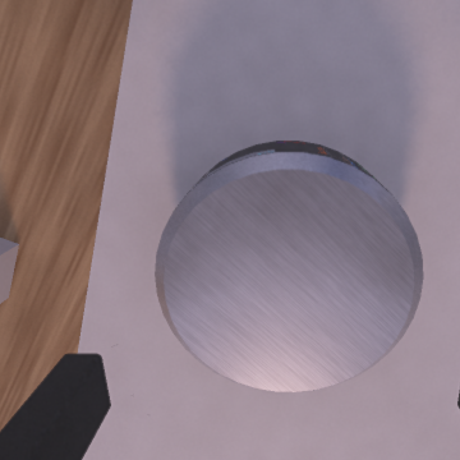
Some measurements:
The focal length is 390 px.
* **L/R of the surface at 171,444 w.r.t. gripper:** Left.
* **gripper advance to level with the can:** 2.5cm.
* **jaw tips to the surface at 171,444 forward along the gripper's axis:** 6.3cm.
